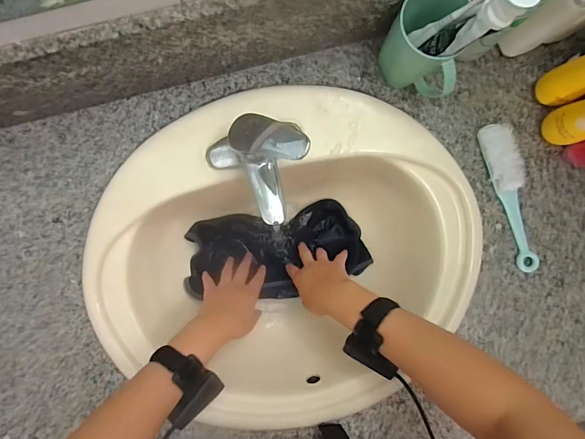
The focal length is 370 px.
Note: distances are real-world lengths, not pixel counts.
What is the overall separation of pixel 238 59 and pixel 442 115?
29.1cm

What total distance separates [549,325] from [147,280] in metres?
0.569

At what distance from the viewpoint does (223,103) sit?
1.652ft

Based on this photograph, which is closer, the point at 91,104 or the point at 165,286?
the point at 91,104

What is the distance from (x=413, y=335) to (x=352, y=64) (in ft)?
1.190

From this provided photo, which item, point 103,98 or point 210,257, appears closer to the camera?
point 103,98

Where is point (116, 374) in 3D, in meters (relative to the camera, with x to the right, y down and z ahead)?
(-0.243, 0.213, 0.493)

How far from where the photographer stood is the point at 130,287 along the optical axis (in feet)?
1.609

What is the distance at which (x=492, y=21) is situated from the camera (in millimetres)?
349

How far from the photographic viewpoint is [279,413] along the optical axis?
0.516 metres

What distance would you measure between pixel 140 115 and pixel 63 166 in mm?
127

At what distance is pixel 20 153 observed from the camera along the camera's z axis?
488 mm

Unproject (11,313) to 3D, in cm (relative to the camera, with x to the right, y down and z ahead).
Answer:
(-38.4, 12.8, 48.3)

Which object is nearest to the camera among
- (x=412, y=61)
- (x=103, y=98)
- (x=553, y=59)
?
(x=412, y=61)

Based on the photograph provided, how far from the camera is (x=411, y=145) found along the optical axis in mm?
509

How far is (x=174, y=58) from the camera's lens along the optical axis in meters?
0.426

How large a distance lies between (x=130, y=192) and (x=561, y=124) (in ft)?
1.856

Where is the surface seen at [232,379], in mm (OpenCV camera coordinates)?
(-90, 236, 535)

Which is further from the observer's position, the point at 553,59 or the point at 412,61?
the point at 553,59

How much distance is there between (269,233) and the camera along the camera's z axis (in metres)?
0.624

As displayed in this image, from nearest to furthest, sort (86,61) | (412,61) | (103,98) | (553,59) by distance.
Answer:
(86,61) < (412,61) < (103,98) < (553,59)

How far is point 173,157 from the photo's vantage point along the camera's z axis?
482 millimetres

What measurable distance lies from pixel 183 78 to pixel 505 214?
481 millimetres
